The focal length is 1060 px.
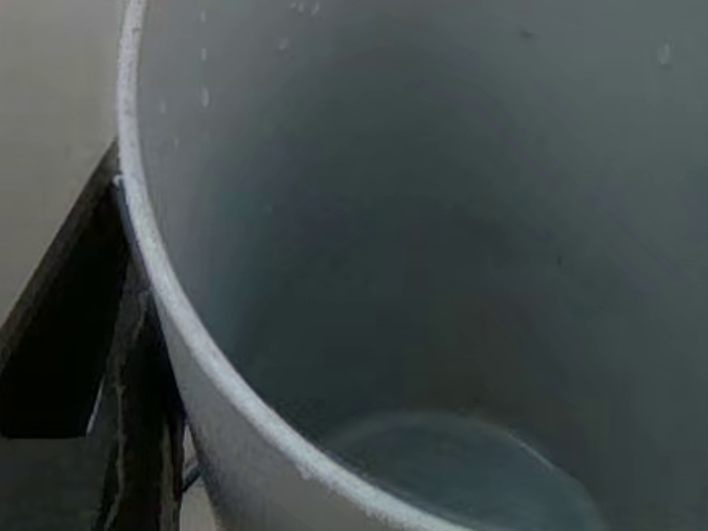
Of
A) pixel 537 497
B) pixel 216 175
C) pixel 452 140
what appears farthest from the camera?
pixel 537 497

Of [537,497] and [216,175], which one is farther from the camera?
[537,497]

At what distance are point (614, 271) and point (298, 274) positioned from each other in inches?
1.80

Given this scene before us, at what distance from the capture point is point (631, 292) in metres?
0.150

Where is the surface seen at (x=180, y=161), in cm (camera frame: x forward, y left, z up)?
(10.8, 1.8, 1.1)

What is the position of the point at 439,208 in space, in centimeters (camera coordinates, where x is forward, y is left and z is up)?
(15.7, -1.3, 0.9)

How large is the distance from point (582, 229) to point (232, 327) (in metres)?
0.051

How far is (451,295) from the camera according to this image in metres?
0.173

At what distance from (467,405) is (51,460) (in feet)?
0.382

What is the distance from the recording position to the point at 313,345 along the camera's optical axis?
0.570 feet

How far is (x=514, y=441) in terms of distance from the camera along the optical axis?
0.636ft

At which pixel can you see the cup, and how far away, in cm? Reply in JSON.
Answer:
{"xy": [553, 216], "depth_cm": 15.3}

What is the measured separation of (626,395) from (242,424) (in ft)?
0.320

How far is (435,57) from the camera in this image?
136 millimetres

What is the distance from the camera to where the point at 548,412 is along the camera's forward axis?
0.182 m

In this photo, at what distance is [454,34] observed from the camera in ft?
0.437

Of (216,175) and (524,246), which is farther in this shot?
(524,246)

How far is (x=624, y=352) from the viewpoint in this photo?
0.158 m
